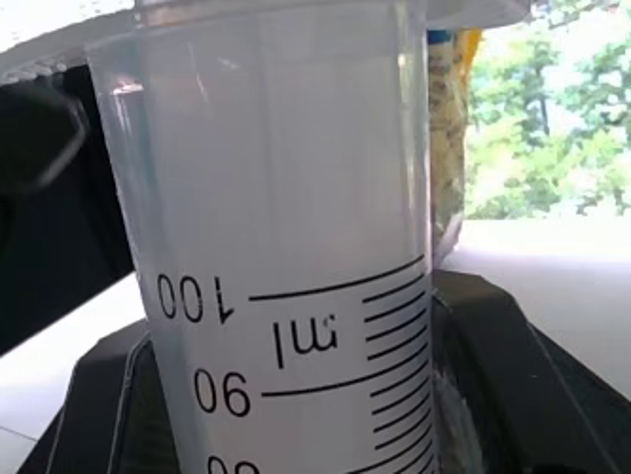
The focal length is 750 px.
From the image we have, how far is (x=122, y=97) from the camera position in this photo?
0.076m

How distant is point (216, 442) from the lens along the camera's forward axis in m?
0.080

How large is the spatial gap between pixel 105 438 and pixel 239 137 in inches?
1.26

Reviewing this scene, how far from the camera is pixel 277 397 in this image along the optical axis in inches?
3.02

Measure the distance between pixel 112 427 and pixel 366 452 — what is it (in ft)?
0.091

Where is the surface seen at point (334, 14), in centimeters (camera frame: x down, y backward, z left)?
(-2.1, -7.3, -0.2)

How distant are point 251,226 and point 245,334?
11mm

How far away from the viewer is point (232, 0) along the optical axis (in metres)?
0.071

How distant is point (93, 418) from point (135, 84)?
0.034m

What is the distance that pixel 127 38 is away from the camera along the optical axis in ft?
0.241

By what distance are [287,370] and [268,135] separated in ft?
0.078

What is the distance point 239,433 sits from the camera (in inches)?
3.11

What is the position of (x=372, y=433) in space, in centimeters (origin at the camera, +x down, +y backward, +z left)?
(2.1, -8.1, -0.6)

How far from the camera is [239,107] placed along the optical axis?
0.237 ft

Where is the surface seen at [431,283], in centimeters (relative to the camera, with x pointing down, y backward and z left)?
(0.6, -9.2, -1.4)

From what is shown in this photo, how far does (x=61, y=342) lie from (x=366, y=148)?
638mm

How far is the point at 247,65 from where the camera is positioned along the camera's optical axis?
7.2cm

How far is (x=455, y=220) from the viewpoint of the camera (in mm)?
624
